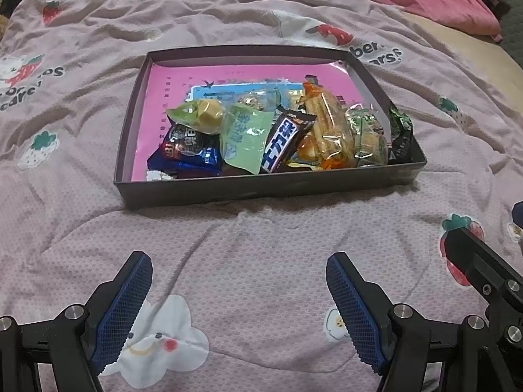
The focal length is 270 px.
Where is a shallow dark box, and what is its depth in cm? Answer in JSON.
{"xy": [176, 192], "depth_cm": 22.0}
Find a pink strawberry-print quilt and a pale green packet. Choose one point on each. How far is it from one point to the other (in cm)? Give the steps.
Pink strawberry-print quilt: at (238, 350), depth ≈ 16.8 cm
Pale green packet: at (246, 126), depth ≈ 24.8 cm
Offset in the image plane ≈ 17.1 cm
Depth offset = 24.8 - 16.8 = 8.0 cm
Distance = sqrt(offset in the image plane^2 + depth offset^2) = sqrt(17.1^2 + 8.0^2) = 18.9 cm
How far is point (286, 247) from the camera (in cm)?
21.5
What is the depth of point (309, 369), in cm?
16.0
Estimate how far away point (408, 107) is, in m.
0.32
